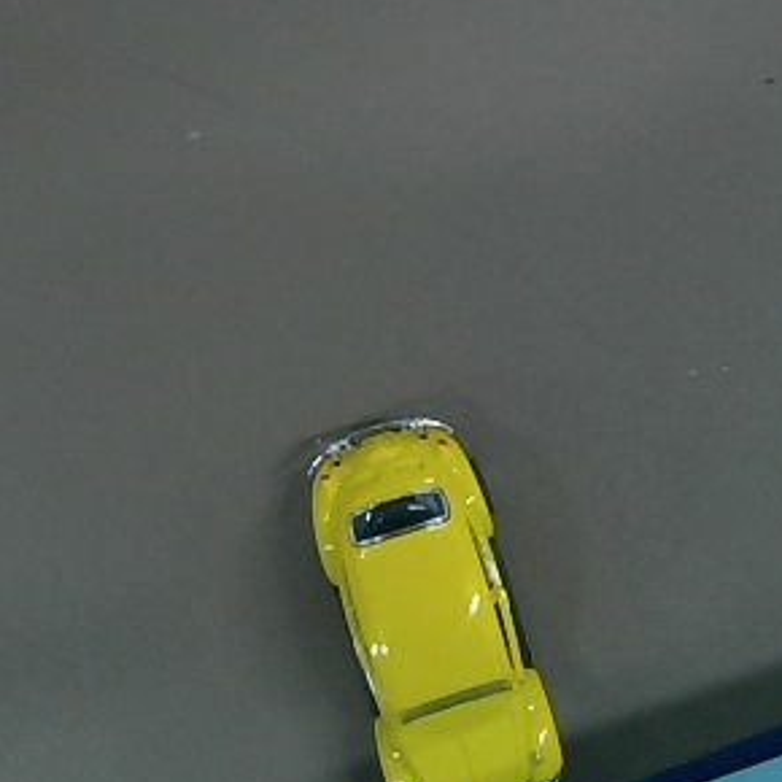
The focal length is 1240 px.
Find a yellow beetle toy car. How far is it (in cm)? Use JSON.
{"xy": [470, 750], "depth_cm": 33.3}
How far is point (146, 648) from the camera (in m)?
0.350
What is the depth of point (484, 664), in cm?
33.4
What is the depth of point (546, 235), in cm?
36.1
